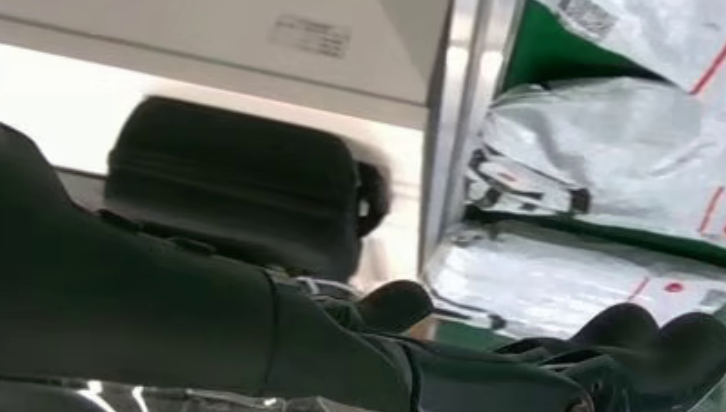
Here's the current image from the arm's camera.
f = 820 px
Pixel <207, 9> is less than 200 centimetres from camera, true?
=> yes
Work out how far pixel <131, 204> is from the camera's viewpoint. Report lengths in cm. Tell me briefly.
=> Looking through the camera, pixel <131, 204> is about 75.8 centimetres away.
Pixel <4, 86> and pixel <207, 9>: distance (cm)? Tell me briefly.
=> Pixel <207, 9> lies at a distance from pixel <4, 86> of about 20.3 centimetres.
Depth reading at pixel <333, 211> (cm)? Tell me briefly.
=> Pixel <333, 211> is at a depth of 75.8 centimetres.
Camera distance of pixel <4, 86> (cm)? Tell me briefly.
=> Pixel <4, 86> is at a depth of 79.3 centimetres.
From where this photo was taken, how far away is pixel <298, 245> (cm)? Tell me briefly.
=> The z-distance from the camera to pixel <298, 245> is 76.4 centimetres.
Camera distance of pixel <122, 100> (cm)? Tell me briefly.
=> The range from the camera to pixel <122, 100> is 76.9 centimetres.
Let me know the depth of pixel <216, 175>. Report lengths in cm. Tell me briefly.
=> The distance from the camera to pixel <216, 175> is 73.6 centimetres.
